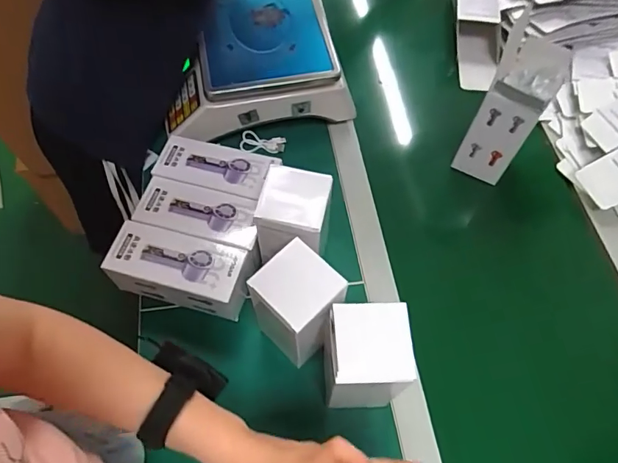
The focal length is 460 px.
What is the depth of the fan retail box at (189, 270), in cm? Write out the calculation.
Edge pixels: (106, 254), (247, 293)
Actual size: about 18.5 cm
Apparent size = sqrt((247 - 106)^2 + (293 - 254)^2) = 146 px
Depth = focal length * actual size / apparent size = 460 * 18.5 / 146 = 58.3 cm
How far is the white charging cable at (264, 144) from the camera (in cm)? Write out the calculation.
Edge pixels: (240, 139), (285, 148)
Actual size: about 7.1 cm
Apparent size = sqrt((285 - 240)^2 + (148 - 139)^2) = 46 px
Depth = focal length * actual size / apparent size = 460 * 7.1 / 46 = 71.0 cm
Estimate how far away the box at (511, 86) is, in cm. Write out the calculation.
Edge pixels: (531, 9), (457, 171)
Actual size: about 24.8 cm
Apparent size = sqrt((531 - 457)^2 + (171 - 9)^2) = 178 px
Depth = focal length * actual size / apparent size = 460 * 24.8 / 178 = 64.1 cm
